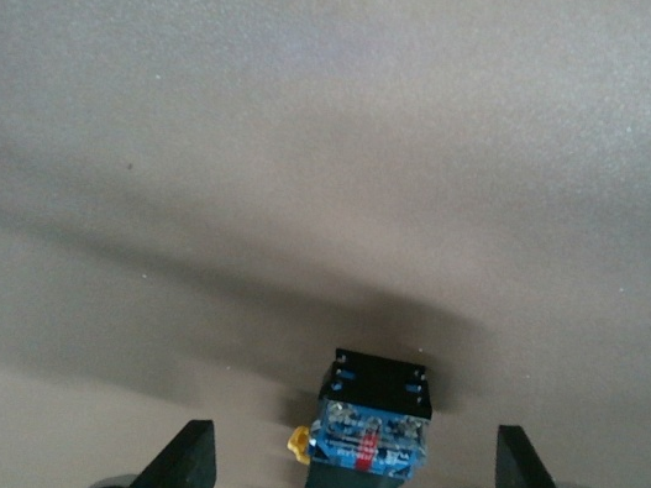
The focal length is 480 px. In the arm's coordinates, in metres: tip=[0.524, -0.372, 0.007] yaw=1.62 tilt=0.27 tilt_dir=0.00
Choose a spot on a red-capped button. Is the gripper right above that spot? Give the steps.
Red-capped button: at (365, 433)
Going straight down, the gripper lands at: (356, 453)
Offset right in the picture ≈ 0.005 m
Offset up in the picture ≈ 0.020 m
Picture right, in the arm's axes = (cos(yaw), sin(yaw)) = (cos(1.62), sin(1.62)) = (-0.049, 0.999)
Picture up, in the arm's axes = (-sin(yaw), cos(yaw)) = (-0.999, -0.049)
Move = offset right × picture right + offset up × picture up = 0.005 × (-0.049, 0.999) + 0.020 × (-0.999, -0.049) = (-0.020, 0.004) m
New position = tip + move = (0.524, -0.372) + (-0.020, 0.004) = (0.504, -0.368) m
Distance to move = √((-0.020)² + 0.004²) = 0.02040 m
Lined up (within 0.02 m)? 0.02040 ≥ 0.02, so no
